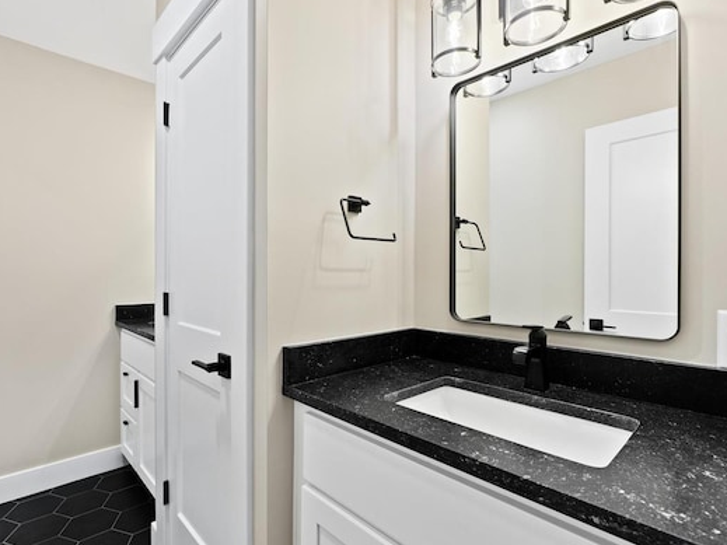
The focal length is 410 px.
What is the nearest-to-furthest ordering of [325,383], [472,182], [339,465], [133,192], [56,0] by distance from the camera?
[339,465] → [325,383] → [472,182] → [56,0] → [133,192]

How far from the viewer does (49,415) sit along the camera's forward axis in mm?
2231

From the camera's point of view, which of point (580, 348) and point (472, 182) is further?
point (472, 182)

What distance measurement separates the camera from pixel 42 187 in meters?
2.19

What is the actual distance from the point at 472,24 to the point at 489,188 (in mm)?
522

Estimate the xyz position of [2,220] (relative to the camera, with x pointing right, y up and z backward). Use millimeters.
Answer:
(-1912, 274, -2064)

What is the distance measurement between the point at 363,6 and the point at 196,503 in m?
1.78

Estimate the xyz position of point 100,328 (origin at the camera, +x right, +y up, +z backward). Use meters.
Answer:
(-1.61, -0.34, -2.41)

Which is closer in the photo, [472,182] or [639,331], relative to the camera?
[639,331]

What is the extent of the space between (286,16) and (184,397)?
4.29ft

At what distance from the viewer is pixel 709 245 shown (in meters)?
0.97

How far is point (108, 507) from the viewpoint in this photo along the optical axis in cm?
203

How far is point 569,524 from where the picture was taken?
62 cm

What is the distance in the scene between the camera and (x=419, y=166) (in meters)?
1.52

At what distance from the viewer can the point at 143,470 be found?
2.04 metres

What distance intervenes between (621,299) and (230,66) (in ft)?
4.18

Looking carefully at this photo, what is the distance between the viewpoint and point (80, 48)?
86.7 inches

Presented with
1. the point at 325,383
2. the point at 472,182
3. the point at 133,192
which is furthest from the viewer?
the point at 133,192

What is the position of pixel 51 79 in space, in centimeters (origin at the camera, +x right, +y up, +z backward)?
(-177, 109, -222)

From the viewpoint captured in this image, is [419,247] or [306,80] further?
[419,247]

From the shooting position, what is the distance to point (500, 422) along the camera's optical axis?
3.63 ft

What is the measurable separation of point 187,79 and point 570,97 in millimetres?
1297

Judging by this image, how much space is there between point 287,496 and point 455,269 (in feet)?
2.86
